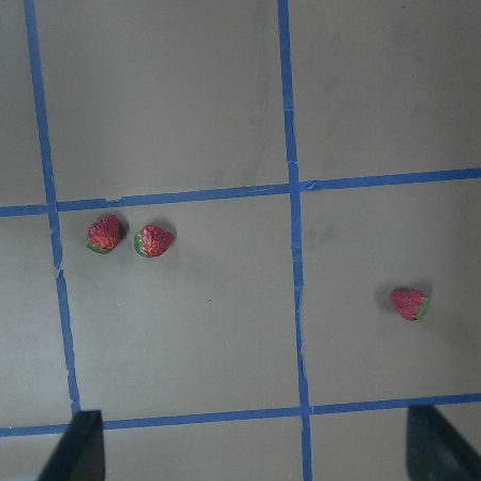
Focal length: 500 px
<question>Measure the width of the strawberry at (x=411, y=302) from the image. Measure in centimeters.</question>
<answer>3.1</answer>
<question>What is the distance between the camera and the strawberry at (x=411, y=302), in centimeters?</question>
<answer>48.9</answer>
